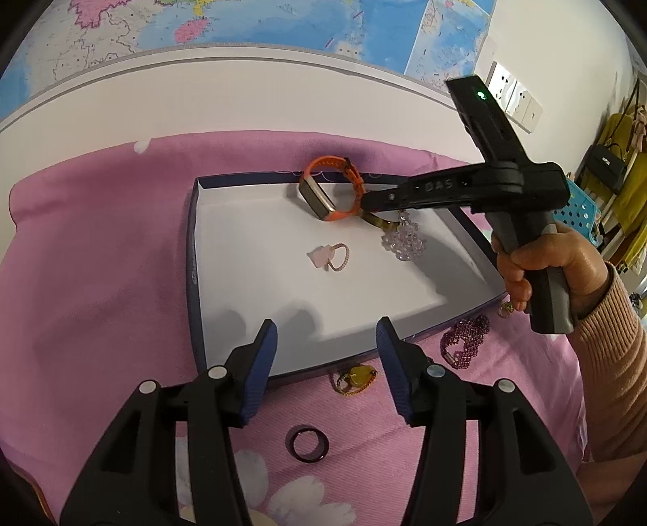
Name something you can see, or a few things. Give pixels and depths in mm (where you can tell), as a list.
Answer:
- partly hidden mottled bangle (374, 221)
- black ring (309, 444)
- white tray (259, 291): 174 mm
- orange watch band (324, 194)
- yellow pendant (356, 376): 142 mm
- purple bead bracelet (465, 342)

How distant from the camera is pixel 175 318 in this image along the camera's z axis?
0.145 meters

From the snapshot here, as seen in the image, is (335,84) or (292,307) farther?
(335,84)

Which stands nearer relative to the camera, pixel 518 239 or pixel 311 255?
pixel 518 239

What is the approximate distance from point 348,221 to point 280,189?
0.254ft

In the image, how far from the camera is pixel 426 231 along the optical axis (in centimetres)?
27.6

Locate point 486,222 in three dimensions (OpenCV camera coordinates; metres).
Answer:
(0.263, -0.064, 0.344)

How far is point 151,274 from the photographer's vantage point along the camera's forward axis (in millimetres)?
160

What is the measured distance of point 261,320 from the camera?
0.159 meters

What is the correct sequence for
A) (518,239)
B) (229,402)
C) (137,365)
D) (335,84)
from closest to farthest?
(229,402), (137,365), (518,239), (335,84)

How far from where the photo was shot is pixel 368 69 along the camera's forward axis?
249 millimetres

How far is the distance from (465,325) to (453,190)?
0.129 metres

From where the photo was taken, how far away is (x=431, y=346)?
0.582ft

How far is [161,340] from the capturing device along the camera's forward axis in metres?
0.131

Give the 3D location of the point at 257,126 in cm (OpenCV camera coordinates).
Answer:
(-8.5, -16.8, 27.1)

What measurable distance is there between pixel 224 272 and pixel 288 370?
0.283 ft

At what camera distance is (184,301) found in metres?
0.155

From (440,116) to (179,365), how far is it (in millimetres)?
465
